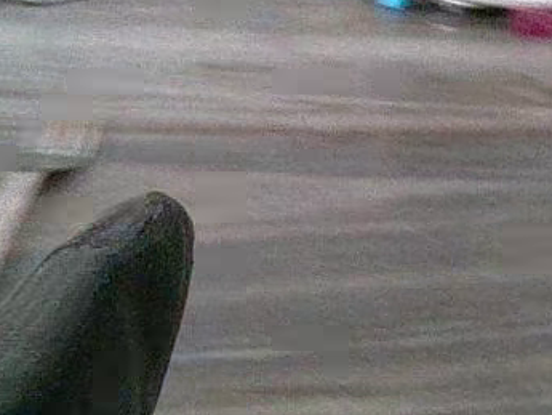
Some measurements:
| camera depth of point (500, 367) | 0.156 metres |
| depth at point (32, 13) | 0.370 metres |
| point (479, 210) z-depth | 0.216 metres |
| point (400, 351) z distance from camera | 0.161 metres |
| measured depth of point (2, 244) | 0.194 metres |
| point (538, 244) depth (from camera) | 0.199 metres |
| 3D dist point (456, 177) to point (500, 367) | 0.094 metres |
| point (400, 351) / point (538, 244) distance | 0.070 metres |
